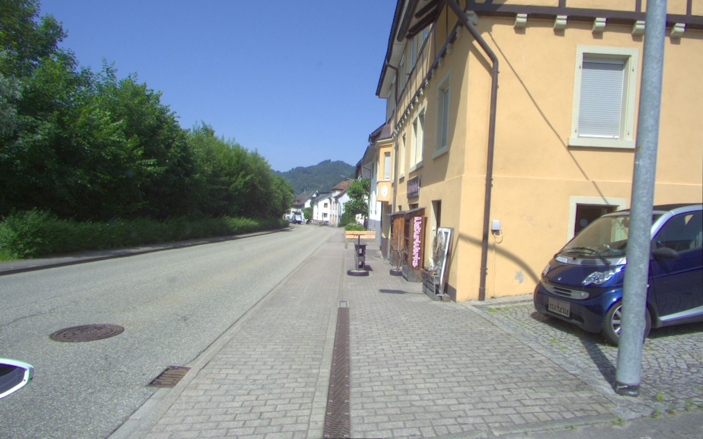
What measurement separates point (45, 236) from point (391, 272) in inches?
456

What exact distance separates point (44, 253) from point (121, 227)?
4.35 metres

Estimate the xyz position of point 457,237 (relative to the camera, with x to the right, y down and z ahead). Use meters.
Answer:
(2.05, 0.21, 7.02)

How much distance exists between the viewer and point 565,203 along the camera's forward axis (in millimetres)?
6813

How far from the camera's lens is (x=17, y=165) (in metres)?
13.6

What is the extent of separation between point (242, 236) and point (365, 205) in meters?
15.1

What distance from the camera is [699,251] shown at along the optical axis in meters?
4.58

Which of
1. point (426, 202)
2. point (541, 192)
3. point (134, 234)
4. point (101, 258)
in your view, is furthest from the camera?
point (134, 234)

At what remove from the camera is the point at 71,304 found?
6115 millimetres

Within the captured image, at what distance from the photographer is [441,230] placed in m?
9.01

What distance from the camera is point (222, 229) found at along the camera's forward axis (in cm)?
2867

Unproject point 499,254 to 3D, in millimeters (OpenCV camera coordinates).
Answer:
(2816, 510, 6832)

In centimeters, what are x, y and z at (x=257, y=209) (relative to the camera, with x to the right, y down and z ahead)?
(-1283, -222, 4913)

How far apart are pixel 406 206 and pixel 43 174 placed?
48.5ft

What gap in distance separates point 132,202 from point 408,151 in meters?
17.7

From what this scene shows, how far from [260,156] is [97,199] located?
2617 cm

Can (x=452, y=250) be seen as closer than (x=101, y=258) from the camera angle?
Yes

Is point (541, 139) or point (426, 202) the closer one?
point (541, 139)

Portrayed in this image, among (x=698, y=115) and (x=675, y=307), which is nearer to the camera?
(x=675, y=307)

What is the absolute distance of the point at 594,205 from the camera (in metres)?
6.84

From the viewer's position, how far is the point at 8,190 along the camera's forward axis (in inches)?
536

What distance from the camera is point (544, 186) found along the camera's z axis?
6791mm

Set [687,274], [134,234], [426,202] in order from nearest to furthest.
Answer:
[687,274], [426,202], [134,234]
